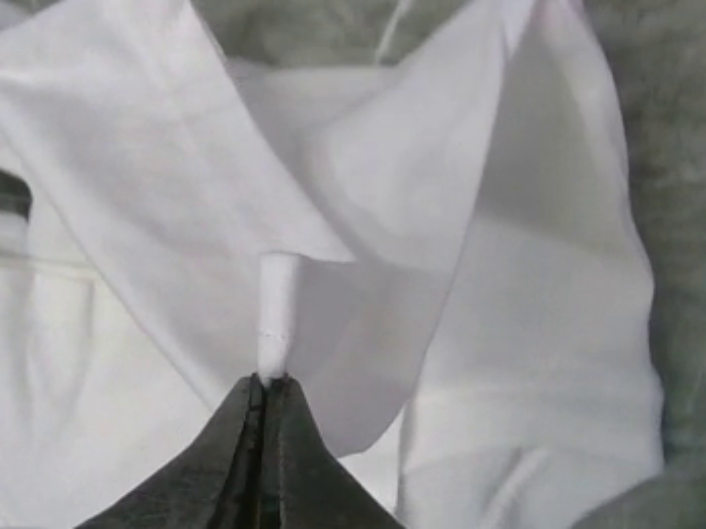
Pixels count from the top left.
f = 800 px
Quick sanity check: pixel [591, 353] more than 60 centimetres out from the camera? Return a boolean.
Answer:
false
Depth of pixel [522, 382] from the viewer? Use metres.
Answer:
0.277 metres
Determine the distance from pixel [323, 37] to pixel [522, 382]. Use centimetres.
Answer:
13.7 centimetres
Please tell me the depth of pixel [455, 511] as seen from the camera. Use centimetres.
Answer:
28.5 centimetres
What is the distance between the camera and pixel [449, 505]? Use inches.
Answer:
11.3 inches
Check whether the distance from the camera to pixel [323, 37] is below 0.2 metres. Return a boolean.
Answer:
false
